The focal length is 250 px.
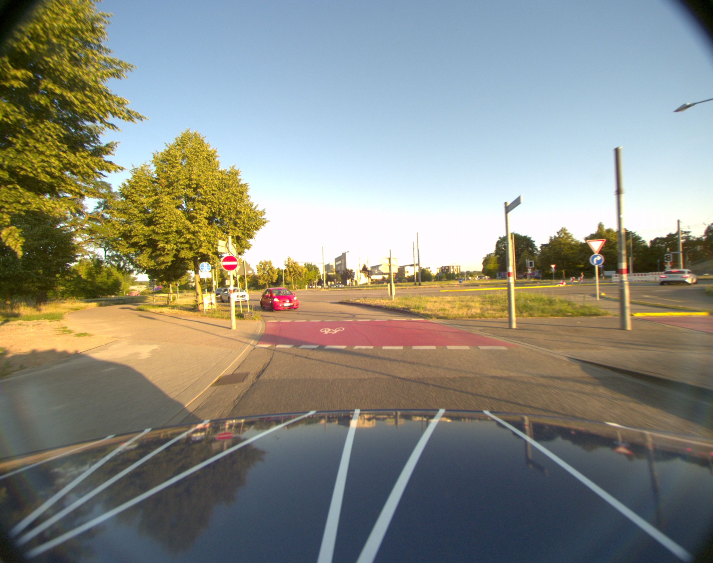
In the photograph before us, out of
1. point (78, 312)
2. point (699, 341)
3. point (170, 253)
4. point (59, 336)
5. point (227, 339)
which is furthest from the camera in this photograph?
point (78, 312)

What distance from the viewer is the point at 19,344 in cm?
840

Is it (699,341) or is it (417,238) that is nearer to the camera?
(699,341)

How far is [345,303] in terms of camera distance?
1782 centimetres

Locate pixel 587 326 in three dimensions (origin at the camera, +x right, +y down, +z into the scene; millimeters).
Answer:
(6847, 1273, 7483)

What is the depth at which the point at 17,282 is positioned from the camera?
678 inches

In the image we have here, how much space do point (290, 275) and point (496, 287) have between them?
61563mm

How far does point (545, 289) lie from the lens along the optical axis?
2298cm

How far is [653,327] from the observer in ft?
23.2

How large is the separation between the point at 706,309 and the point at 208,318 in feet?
75.3

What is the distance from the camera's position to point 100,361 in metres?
6.14

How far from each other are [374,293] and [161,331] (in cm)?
2106

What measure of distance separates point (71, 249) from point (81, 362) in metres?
20.6

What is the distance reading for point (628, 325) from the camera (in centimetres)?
747

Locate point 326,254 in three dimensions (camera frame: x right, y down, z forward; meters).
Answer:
(-6.31, -5.98, 50.21)

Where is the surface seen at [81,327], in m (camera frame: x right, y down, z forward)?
(-13.06, 2.06, 11.82)

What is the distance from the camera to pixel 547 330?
7281mm

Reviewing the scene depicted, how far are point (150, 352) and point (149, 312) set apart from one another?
47.1 feet

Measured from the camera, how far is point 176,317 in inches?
591

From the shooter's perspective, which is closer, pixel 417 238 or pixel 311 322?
pixel 311 322

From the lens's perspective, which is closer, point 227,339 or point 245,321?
point 227,339

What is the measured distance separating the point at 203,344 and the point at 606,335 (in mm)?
11303

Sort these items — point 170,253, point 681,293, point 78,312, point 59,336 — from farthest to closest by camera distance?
point 78,312 > point 681,293 > point 170,253 > point 59,336
